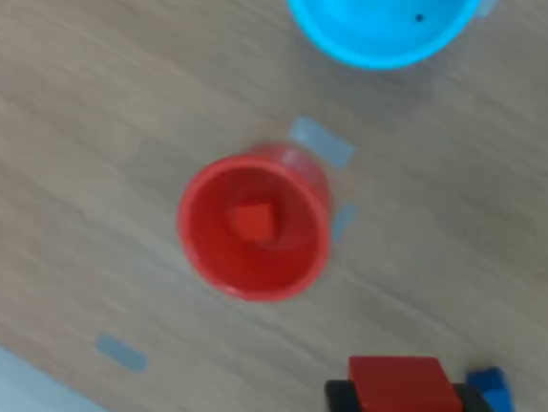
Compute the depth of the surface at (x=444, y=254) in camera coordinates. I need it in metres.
Approx. 0.405 metres.
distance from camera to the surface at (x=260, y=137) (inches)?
Approx. 16.0 inches.
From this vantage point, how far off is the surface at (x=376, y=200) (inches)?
Approx. 15.9 inches.
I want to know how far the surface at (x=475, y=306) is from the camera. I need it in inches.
Approx. 16.3 inches.
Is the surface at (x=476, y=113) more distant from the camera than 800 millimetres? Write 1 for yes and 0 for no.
0
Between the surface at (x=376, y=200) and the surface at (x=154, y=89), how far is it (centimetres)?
Approx. 17.3 centimetres.
